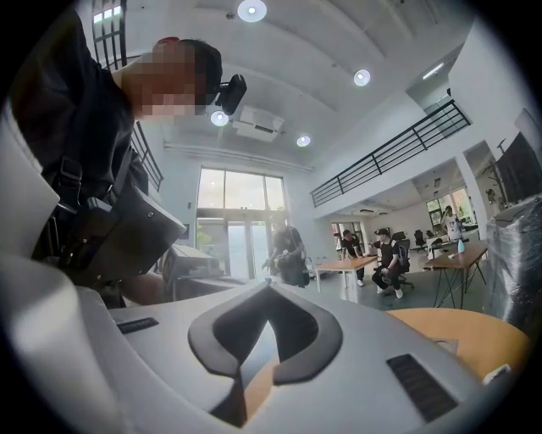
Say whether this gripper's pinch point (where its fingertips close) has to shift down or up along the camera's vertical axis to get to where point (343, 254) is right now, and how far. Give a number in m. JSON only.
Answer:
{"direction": "down", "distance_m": 1.181}

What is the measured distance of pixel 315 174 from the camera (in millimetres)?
7103

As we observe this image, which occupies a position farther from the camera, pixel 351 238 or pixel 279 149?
pixel 279 149

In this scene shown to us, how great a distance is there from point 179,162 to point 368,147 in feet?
26.40

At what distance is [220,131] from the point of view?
15.037 feet

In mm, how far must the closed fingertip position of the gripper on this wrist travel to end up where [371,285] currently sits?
4883

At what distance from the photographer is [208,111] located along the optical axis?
3983mm

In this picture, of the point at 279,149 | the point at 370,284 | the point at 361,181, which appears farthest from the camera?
the point at 279,149

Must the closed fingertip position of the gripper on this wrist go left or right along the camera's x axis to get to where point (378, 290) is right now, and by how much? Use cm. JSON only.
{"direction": "right", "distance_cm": 286.2}

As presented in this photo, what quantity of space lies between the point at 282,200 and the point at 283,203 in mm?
149

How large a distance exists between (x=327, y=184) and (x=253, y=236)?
4651 millimetres

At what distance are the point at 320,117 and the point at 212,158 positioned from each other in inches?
212.44

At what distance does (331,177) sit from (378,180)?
2.42 meters

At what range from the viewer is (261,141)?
5786 millimetres

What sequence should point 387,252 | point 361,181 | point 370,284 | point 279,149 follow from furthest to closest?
point 279,149, point 361,181, point 370,284, point 387,252

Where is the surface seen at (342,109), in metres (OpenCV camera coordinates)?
(3.240, -4.790, 4.321)

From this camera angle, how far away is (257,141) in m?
5.73

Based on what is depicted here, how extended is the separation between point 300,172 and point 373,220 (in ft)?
21.62

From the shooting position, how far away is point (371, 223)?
8.14 meters

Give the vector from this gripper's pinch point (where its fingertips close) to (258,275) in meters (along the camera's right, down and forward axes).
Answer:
(-0.530, 2.585, 5.253)

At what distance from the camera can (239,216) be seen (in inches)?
223.16

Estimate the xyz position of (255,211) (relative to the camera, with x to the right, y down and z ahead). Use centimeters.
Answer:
(-74.5, -20.5, 609.4)

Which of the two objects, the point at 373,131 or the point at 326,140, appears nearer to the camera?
the point at 373,131

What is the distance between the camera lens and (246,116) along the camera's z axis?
4.24 m

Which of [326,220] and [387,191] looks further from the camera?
[326,220]

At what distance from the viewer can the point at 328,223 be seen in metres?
7.49

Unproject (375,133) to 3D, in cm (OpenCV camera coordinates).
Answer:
(423.3, -332.6, 375.0)
